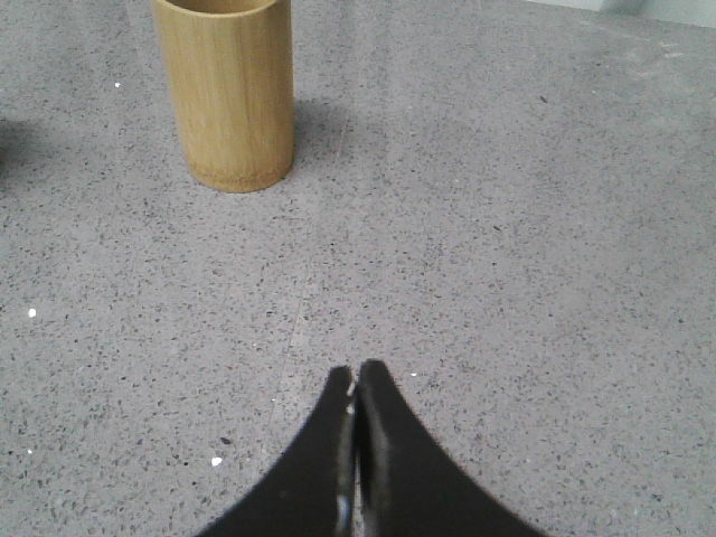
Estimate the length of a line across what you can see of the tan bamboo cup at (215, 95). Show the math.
Real size ~ 7.6 cm
Edges: (172, 97), (292, 93)
Size in pixels = sqrt((292 - 172)**2 + (97 - 93)**2) = 120 px
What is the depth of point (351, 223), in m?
0.378
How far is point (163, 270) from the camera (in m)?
0.339
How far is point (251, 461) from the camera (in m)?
0.271
